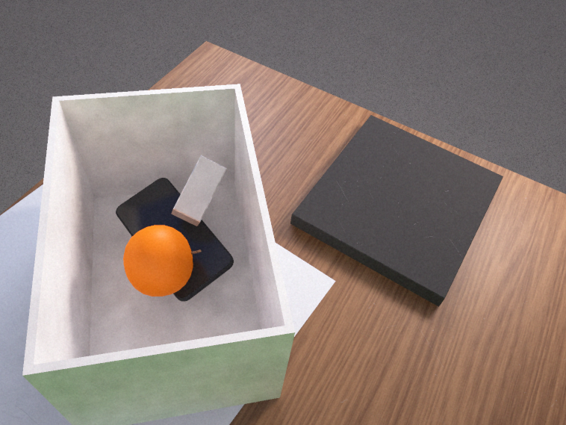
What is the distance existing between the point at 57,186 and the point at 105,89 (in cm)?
183.0

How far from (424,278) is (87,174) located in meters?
0.432

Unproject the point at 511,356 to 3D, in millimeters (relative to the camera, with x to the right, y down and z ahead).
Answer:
(263, 165, 578)

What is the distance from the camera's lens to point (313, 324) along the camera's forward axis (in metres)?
0.583

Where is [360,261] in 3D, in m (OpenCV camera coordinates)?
(0.098, 0.061, 0.634)

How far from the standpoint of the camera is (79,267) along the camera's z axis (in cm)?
53.7

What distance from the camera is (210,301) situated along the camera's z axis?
0.587m

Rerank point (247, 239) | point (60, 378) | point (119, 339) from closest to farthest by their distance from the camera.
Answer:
point (60, 378)
point (119, 339)
point (247, 239)

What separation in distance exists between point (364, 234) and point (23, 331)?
0.410 meters

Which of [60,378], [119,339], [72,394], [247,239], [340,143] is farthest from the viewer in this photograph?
[340,143]

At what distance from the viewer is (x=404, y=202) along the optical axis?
0.672 metres

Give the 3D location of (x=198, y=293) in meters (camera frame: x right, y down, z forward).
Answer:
(-0.099, 0.096, 0.592)

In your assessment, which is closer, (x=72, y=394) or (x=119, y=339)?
(x=72, y=394)

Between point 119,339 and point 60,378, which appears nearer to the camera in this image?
point 60,378

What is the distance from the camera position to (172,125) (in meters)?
0.587

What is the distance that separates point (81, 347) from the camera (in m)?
0.509

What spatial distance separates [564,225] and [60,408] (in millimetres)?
657

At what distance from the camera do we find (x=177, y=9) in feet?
8.373

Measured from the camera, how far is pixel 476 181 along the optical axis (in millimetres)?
706

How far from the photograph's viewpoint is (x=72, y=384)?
0.391 m

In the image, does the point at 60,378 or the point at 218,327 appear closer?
the point at 60,378

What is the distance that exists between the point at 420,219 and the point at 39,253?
0.452m

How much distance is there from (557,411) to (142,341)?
456 mm
